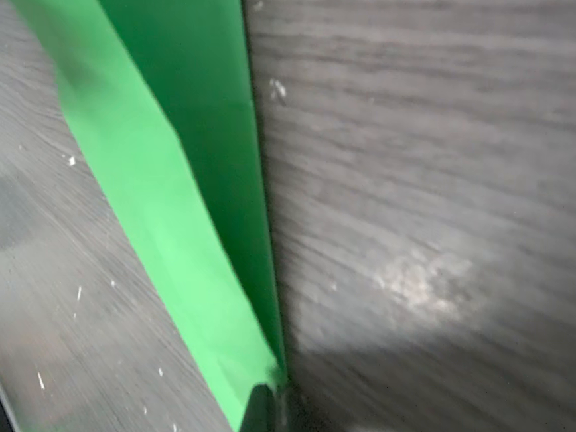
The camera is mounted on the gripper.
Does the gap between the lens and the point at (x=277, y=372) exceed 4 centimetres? Yes
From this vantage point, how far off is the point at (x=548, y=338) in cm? 5.8 centimetres
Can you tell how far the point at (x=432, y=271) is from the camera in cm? 6.8 centimetres
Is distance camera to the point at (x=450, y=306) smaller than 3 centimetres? No
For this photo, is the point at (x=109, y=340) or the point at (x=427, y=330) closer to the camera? The point at (x=427, y=330)
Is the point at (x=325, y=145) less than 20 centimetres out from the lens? Yes
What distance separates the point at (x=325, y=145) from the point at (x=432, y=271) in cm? 2.5 centimetres
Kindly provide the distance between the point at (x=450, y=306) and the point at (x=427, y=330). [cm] 0.6 centimetres
